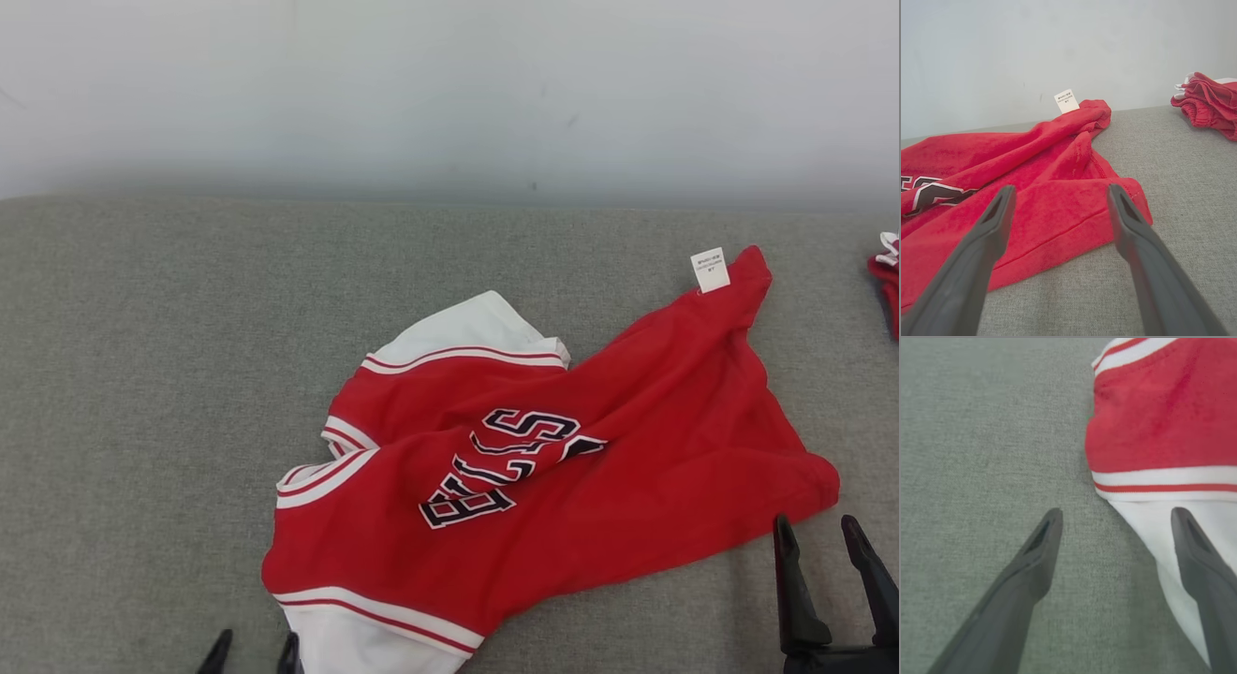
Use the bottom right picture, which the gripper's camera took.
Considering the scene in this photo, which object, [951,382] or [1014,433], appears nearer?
[1014,433]

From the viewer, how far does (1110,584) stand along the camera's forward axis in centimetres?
12.5

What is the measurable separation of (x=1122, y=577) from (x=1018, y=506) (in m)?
0.063

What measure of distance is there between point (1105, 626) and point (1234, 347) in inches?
5.88

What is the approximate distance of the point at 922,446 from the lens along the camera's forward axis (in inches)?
6.47

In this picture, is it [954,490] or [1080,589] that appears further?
[954,490]

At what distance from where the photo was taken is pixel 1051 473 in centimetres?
15.5

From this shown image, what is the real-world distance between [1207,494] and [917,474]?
148mm

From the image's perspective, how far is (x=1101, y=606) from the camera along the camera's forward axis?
12.1 centimetres

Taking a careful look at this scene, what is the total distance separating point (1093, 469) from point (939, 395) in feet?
0.391

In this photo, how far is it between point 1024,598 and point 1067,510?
7.0 centimetres

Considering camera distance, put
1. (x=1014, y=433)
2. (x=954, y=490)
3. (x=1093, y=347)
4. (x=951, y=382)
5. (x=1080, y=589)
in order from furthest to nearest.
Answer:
(x=1093, y=347) > (x=951, y=382) > (x=1014, y=433) > (x=954, y=490) > (x=1080, y=589)

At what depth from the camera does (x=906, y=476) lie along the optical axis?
0.153 meters

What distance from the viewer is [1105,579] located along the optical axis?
4.97 inches

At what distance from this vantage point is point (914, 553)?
5.21 inches

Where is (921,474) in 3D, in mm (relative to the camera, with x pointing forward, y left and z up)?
(154, 76, 16)

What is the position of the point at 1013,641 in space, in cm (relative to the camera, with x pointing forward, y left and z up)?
(7.2, 1.4, -3.5)

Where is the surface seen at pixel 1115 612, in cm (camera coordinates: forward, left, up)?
(11.9, -2.1, -4.8)

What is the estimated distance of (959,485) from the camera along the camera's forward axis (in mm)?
150

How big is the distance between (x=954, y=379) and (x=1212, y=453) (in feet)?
0.586

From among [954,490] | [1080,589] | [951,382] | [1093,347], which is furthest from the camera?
[1093,347]

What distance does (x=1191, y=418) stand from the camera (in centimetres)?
12.9
